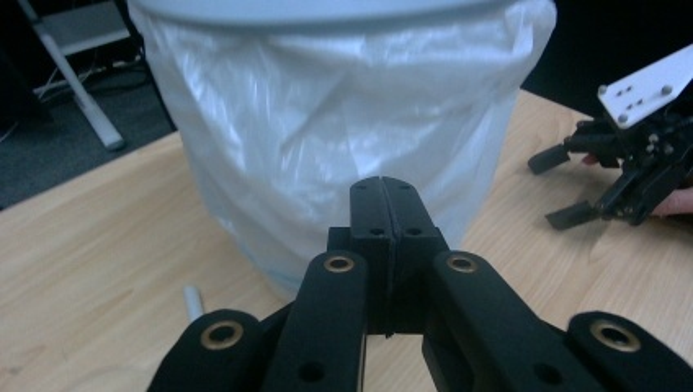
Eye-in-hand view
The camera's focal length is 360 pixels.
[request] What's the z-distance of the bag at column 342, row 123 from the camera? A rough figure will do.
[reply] 15cm.
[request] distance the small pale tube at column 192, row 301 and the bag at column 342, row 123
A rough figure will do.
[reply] 24cm.
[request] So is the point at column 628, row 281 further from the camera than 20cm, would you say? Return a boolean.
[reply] True
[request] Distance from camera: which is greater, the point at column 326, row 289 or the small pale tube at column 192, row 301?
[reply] The small pale tube at column 192, row 301.
